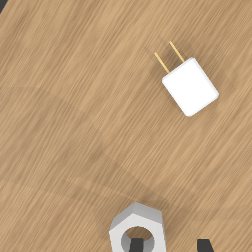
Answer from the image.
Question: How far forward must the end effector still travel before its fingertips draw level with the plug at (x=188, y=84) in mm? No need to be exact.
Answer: 17 millimetres forward.

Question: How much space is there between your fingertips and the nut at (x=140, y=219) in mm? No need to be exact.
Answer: Distance is 27 millimetres.

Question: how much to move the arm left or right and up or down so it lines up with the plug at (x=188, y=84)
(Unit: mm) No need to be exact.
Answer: Translate 13 millimetres right and 104 millimetres up.

